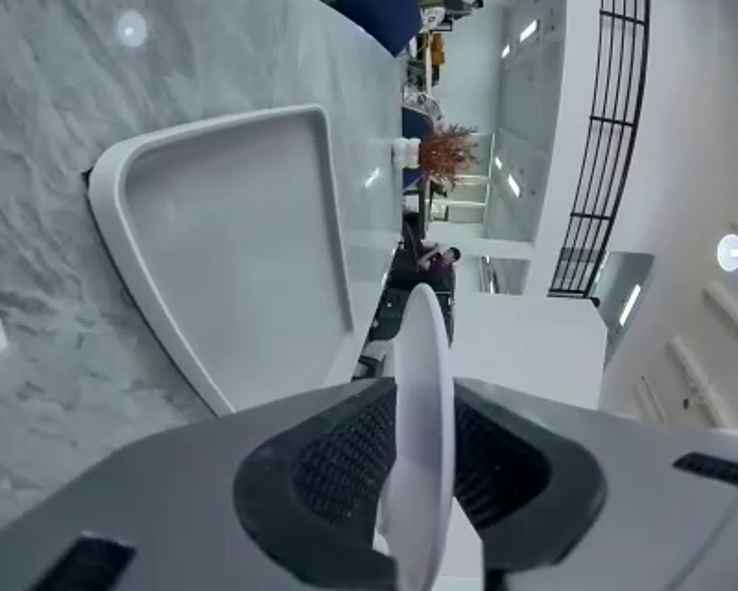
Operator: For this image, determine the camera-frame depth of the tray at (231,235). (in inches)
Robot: 8.8 inches
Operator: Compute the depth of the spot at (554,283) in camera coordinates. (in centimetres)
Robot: 423.5 centimetres
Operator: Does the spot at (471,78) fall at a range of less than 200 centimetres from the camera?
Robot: No
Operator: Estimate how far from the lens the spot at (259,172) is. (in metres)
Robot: 0.235 metres
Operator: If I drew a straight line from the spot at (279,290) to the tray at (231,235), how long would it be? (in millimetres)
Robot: 94 millimetres
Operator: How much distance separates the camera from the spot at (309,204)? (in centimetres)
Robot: 33.0 centimetres
